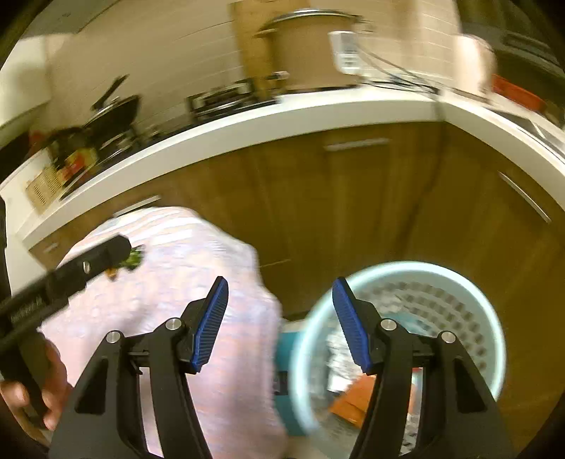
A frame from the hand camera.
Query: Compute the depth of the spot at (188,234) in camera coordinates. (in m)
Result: The camera is 0.306 m from the spot at (188,234).
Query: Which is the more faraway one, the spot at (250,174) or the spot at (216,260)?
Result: The spot at (250,174) is further.
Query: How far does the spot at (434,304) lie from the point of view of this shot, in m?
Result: Maybe 0.255 m.
